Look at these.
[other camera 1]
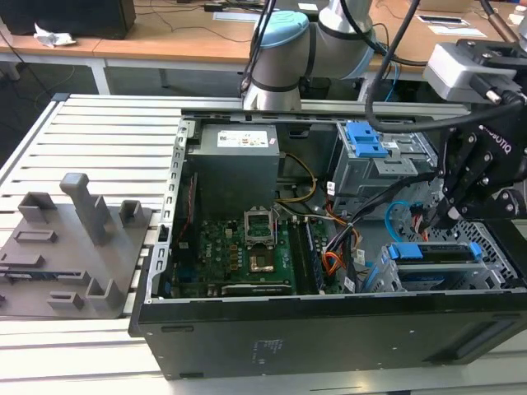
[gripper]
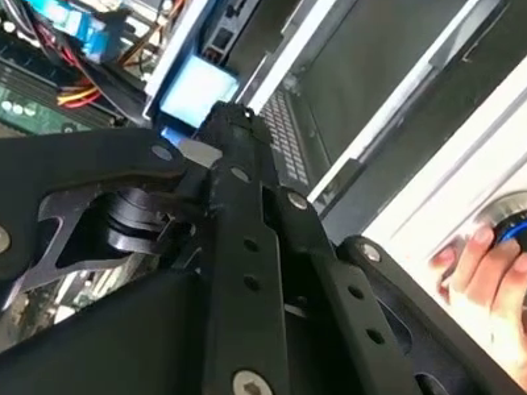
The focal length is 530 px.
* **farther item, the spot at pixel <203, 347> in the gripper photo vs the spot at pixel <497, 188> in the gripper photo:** The spot at pixel <497, 188> in the gripper photo.
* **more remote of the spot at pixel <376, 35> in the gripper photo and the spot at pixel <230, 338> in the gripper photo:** The spot at pixel <376, 35> in the gripper photo.
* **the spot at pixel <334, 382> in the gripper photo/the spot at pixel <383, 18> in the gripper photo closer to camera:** The spot at pixel <334, 382> in the gripper photo.
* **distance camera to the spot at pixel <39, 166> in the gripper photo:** 8.5 cm.
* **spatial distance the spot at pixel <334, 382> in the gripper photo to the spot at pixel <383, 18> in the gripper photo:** 24.0 cm.
